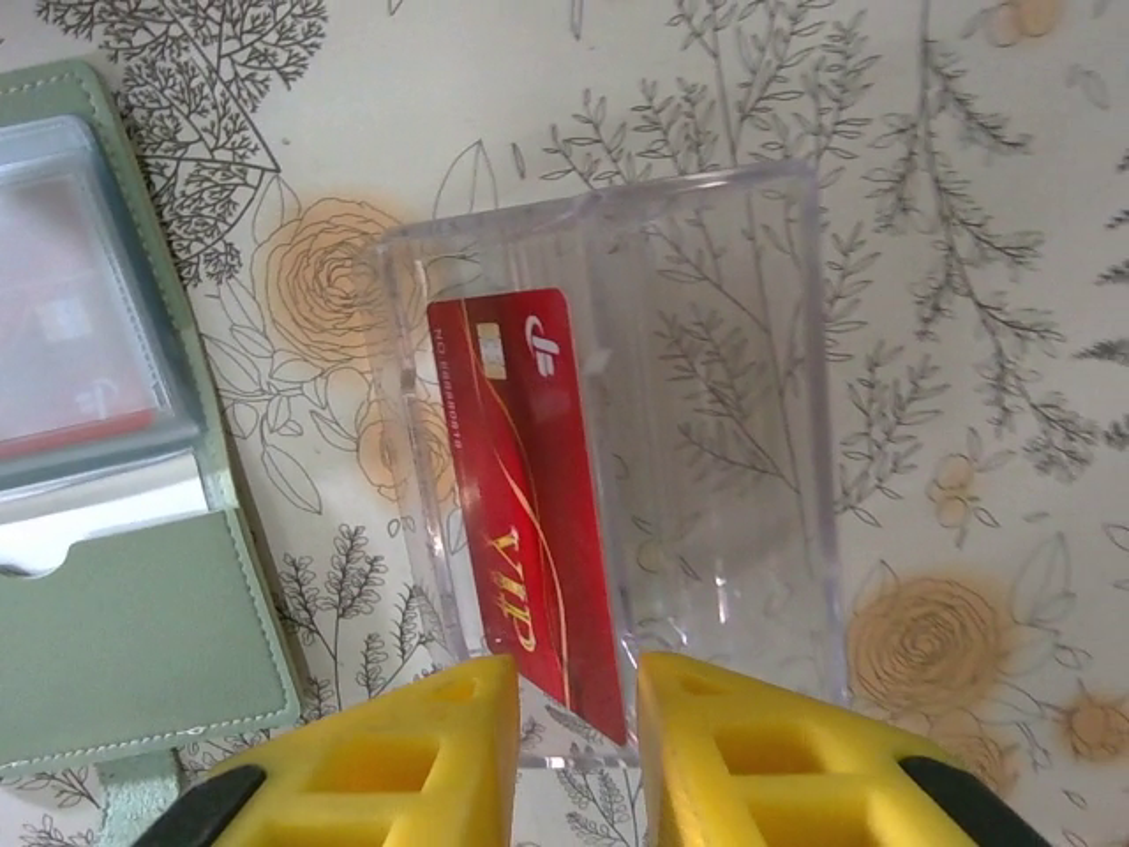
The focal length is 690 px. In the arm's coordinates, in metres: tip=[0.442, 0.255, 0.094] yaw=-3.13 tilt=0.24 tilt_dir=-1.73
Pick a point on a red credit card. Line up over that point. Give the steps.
Red credit card: at (503, 344)
Spot straight below the gripper: (567, 579)
Offset right in the picture ≈ -0.011 m
Offset up in the picture ≈ 0.042 m
Picture right, in the arm's axes = (cos(yaw), sin(yaw)) = (cos(-3.13), sin(-3.13)) = (-1.000, -0.012)
Picture up, in the arm's axes = (-sin(yaw), cos(yaw)) = (0.012, -1.000)
Move = offset right · picture right + offset up · picture up = -0.011 · (-1.000, -0.012) + 0.042 · (0.012, -1.000) = (0.012, -0.042) m
Target = tip + move = (0.442, 0.255) + (0.012, -0.042) = (0.454, 0.213) m
Distance to move = √(0.012² + (-0.042)²) = 0.044 m
Lined up before moving (within 0.02 m)? 0.044 ≥ 0.02, so no
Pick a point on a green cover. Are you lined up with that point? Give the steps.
Green cover: at (143, 648)
Spot straight below the gripper: (567, 579)
Offset right in the picture ≈ -0.104 m
Offset up in the picture ≈ -0.033 m
Picture right, in the arm's axes = (cos(yaw), sin(yaw)) = (cos(-3.13), sin(-3.13)) = (-1.000, -0.012)
Picture up, in the arm's axes = (-sin(yaw), cos(yaw)) = (0.012, -1.000)
Move = offset right · picture right + offset up · picture up = -0.104 · (-1.000, -0.012) + (-0.033) · (0.012, -1.000) = (0.104, 0.034) m
Target = tip + move = (0.442, 0.255) + (0.104, 0.034) = (0.546, 0.289) m
Distance to move = √(0.104² + 0.034²) = 0.109 m
Lined up (within 0.02 m)? 0.109 ≥ 0.02, so no
